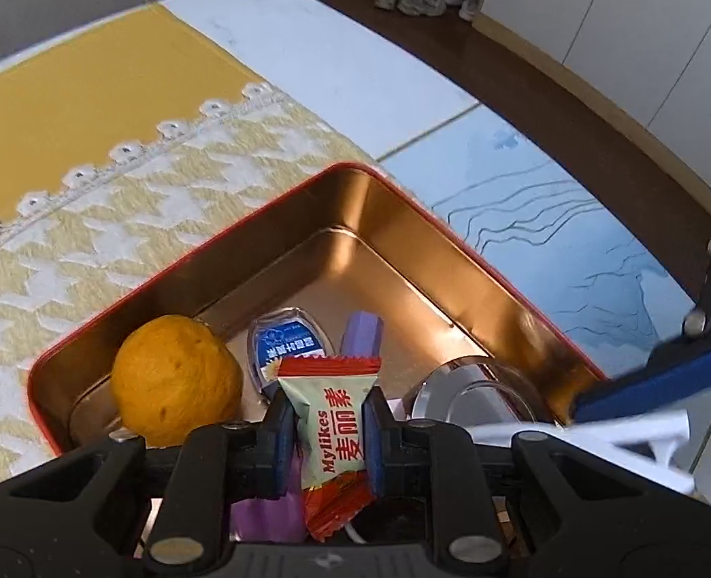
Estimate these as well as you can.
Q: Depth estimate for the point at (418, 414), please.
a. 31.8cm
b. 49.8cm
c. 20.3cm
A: c
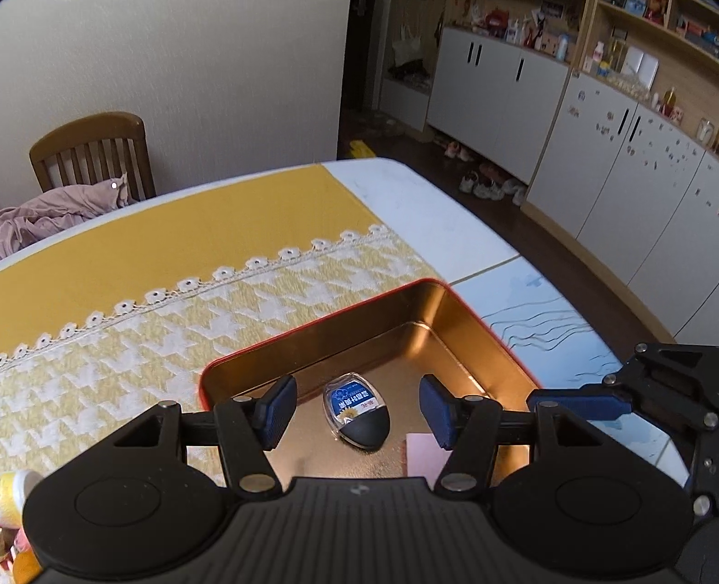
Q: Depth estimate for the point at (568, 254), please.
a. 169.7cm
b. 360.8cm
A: a
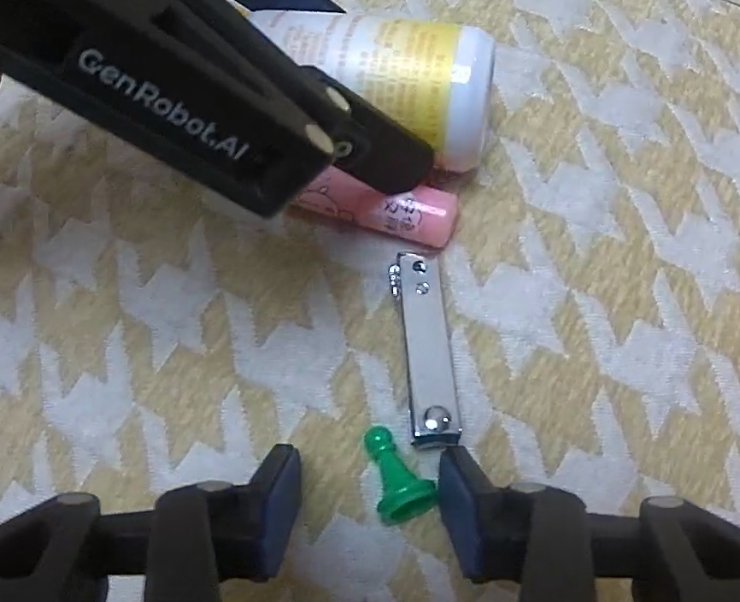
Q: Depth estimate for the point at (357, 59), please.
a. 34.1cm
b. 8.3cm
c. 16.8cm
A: c
